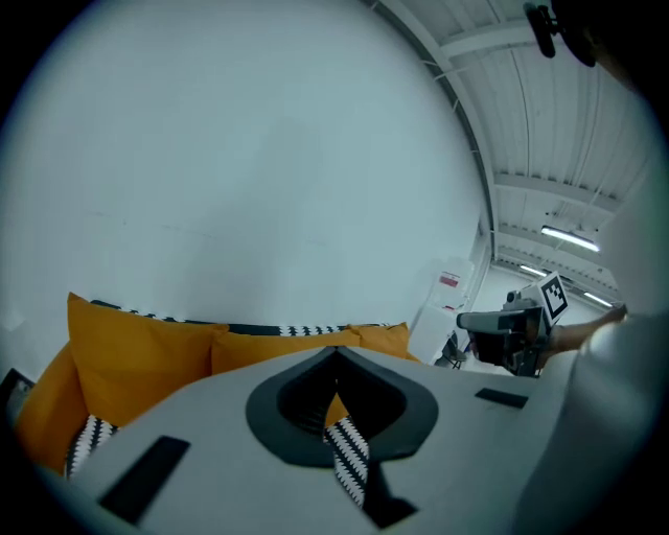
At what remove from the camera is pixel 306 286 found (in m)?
0.635

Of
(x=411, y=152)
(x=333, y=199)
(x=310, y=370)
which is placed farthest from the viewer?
(x=411, y=152)

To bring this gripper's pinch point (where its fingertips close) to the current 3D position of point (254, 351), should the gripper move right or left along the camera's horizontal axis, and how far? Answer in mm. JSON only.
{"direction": "left", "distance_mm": 210}

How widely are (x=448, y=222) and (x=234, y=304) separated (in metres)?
1.656

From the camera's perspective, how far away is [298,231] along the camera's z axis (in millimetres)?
552

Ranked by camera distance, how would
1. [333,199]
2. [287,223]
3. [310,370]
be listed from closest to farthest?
[310,370] < [287,223] < [333,199]

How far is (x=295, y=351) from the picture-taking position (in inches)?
16.49

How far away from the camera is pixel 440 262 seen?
4.285ft

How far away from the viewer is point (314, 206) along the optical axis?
1.825 ft

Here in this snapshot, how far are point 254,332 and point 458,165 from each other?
6.615ft

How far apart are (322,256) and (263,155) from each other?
0.420m

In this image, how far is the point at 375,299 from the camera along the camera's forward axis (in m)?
0.905

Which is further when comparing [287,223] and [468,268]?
[468,268]

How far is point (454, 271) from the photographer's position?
116.1 cm

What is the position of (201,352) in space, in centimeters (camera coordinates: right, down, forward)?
(-33.0, 21.2, 30.1)

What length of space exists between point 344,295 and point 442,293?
1.021 m

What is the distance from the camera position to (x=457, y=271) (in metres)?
1.142

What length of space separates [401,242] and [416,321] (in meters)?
0.843

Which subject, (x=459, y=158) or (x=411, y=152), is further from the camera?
(x=459, y=158)

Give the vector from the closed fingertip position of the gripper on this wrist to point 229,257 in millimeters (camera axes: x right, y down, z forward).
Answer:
(-337, -89, 342)

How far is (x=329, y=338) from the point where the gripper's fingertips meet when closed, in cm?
46.8

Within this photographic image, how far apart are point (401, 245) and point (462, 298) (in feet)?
2.740

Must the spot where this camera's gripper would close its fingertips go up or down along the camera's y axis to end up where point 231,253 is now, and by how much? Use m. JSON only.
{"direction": "up", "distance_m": 0.102}

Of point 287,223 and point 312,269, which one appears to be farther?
point 312,269

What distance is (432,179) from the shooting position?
910mm

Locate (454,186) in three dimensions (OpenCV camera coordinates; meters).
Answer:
(1.102, -0.747, 1.127)

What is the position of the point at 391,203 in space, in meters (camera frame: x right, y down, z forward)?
(0.307, -0.341, 0.759)
